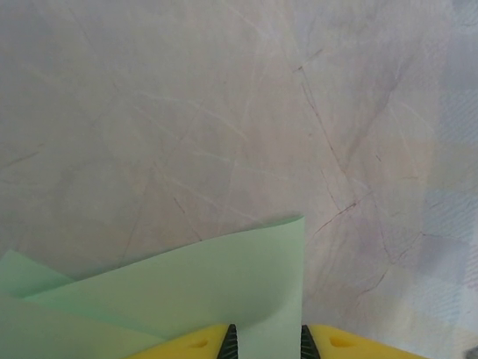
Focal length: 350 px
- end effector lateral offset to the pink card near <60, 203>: not visible
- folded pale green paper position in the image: <209, 272>
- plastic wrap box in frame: no
